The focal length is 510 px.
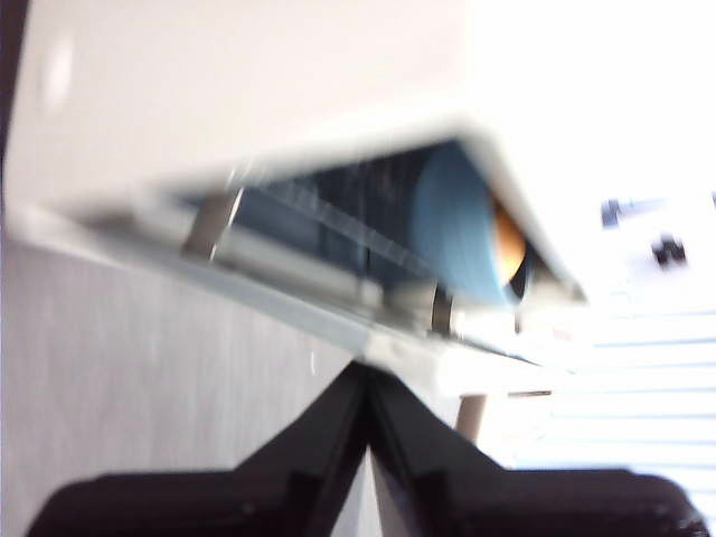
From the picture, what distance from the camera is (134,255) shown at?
0.488ft

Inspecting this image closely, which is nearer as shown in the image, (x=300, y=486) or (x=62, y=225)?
(x=300, y=486)

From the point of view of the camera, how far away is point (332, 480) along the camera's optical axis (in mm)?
80

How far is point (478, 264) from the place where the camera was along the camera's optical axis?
0.204m

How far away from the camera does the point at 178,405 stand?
10.88 inches

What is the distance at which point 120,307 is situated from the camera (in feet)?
0.822

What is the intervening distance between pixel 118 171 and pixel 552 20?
11.4 centimetres

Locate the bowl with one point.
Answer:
(453, 235)

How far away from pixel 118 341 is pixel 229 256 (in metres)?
0.095

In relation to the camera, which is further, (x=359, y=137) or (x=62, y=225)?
(x=62, y=225)

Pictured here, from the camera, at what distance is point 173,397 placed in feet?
0.898

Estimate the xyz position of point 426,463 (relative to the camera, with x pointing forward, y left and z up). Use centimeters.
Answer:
(8.0, -0.9, -3.0)

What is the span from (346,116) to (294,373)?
0.954 ft

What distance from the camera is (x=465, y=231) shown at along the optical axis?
0.656 feet

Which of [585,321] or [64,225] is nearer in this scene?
[64,225]

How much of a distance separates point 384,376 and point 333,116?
0.059 m

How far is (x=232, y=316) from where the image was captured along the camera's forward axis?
0.319m

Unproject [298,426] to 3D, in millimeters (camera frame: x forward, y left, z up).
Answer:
(93, 12, -29)
